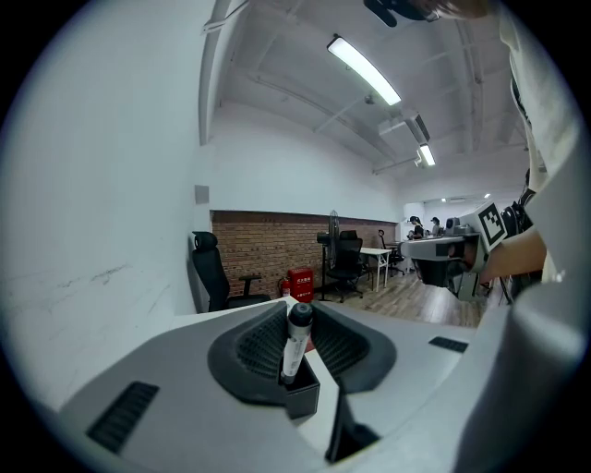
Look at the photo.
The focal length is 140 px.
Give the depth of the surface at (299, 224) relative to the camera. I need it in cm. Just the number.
223.7

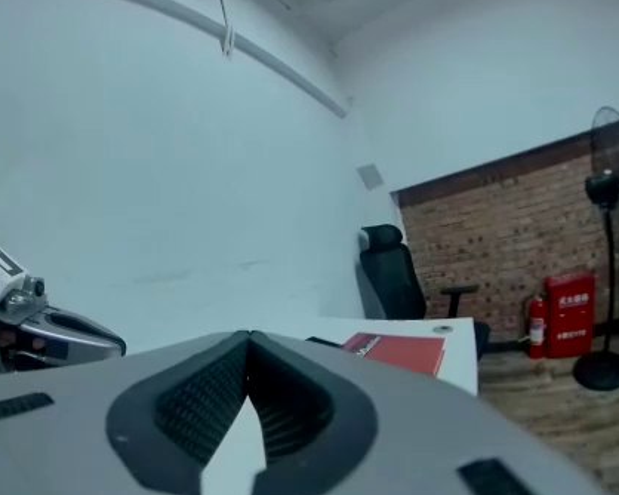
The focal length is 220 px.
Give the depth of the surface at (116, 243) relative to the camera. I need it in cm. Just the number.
39.0

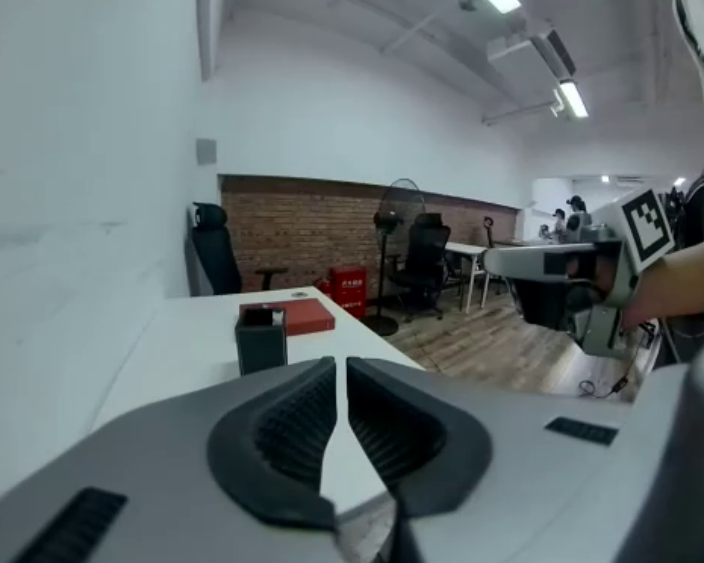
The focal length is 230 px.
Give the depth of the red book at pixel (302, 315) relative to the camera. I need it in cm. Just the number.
61.6

